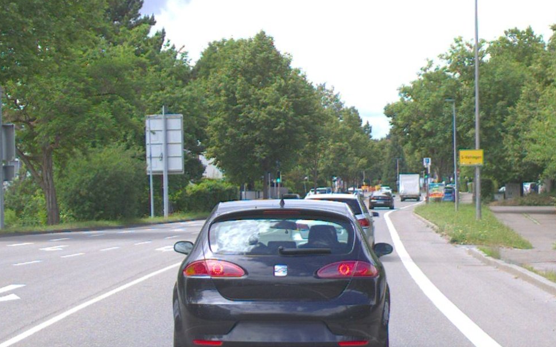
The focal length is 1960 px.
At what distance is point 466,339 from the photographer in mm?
20093

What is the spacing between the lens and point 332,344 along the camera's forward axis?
14433 millimetres

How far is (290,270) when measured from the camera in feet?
47.8

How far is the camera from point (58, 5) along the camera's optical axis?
65.7 meters

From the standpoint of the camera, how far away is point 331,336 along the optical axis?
1418cm

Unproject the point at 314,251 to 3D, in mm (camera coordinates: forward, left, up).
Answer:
(15559, -290, -613)

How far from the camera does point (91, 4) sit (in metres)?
71.0

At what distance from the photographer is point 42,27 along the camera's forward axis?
64.4 m

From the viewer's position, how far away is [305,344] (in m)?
14.5

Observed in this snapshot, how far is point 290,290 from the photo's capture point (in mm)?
14548

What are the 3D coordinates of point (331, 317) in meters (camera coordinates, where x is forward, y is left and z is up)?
(14.49, -0.39, -1.06)
